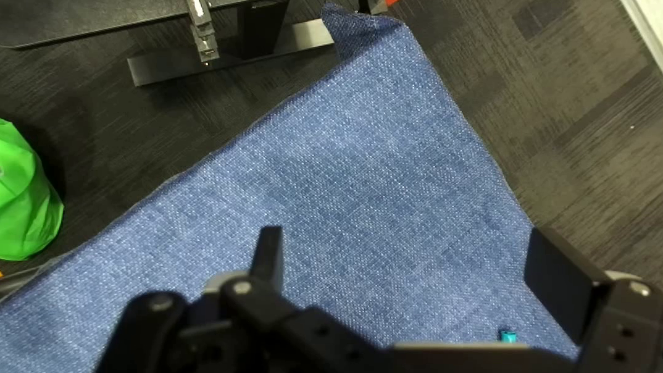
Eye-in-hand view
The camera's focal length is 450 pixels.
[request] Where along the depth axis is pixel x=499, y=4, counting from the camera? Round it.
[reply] 1.32 m.
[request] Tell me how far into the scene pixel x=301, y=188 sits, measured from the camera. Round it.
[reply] 0.50 m.
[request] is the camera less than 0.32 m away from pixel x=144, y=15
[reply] No.
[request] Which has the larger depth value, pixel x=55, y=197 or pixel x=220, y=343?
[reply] Pixel x=55, y=197.
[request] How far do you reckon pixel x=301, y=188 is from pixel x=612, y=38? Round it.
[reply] 1.33 m.
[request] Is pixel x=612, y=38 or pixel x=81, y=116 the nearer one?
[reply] Pixel x=81, y=116.
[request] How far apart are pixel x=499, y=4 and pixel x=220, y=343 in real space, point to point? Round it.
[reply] 1.42 m.
